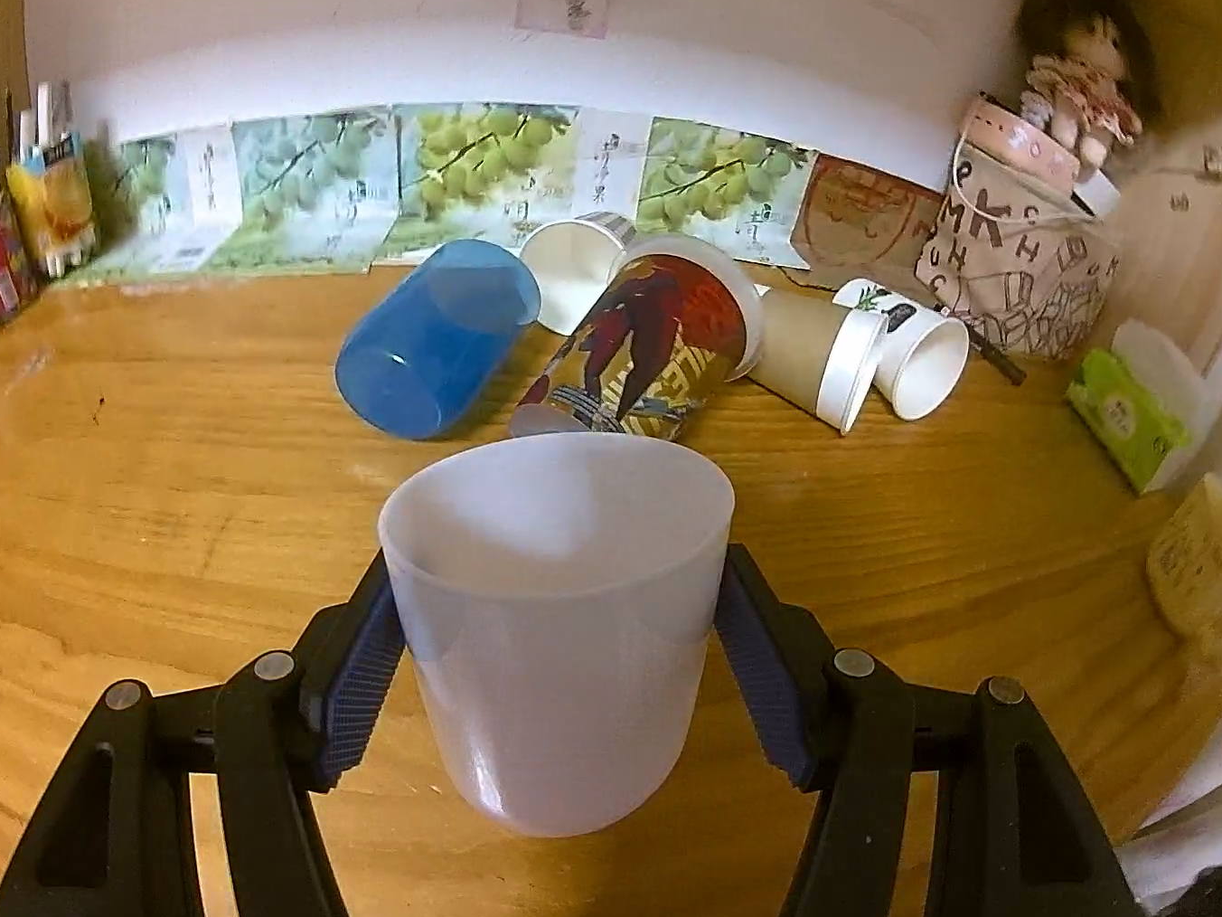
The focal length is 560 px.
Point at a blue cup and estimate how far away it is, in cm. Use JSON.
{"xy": [419, 359], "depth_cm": 23.0}
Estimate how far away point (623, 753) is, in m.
0.087
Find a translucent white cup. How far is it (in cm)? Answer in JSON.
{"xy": [555, 571], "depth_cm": 11.7}
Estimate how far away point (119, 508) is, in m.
0.203
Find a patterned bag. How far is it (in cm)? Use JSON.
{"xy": [1017, 261], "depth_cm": 35.2}
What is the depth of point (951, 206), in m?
0.419
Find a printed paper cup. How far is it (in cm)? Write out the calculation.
Location: (675, 323)
Endpoints: (582, 318), (704, 404)
Size in the image = sqrt((704 - 582)^2 + (404 - 318)^2) = 149 px
Real size ≈ 6.4 cm
Depth = focal length * real size / size in the image = 560 * 6.4 / 149 = 24.1 cm
